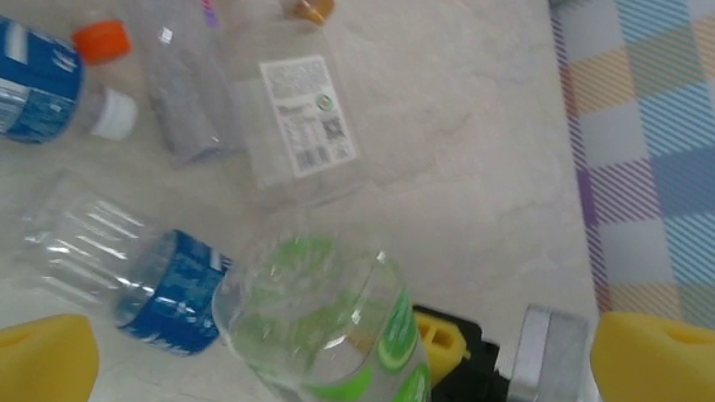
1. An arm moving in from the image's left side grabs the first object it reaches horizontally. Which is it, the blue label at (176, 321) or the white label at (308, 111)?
the blue label
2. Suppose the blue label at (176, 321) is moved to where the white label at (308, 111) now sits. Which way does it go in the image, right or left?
right
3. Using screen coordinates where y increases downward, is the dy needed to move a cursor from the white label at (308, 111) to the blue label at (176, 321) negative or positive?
positive
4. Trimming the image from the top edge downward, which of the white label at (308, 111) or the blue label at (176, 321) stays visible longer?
the blue label
